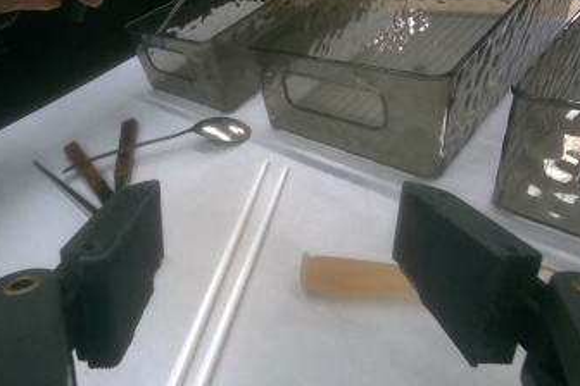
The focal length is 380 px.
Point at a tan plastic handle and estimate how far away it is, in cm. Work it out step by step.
Location: (335, 276)
Edges: (356, 296), (360, 261)
Apparent size = sqrt((360 - 356)**2 + (296 - 261)**2) = 35 px
True size ~ 1.8 cm
Depth = focal length * true size / apparent size = 380 * 1.8 / 35 = 19.5 cm
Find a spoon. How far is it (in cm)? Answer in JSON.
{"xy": [225, 131], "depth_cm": 34.0}
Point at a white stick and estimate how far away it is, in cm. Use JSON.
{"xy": [216, 285], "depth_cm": 22.7}
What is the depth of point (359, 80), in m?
0.230
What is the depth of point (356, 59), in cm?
38.5
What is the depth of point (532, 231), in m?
0.201
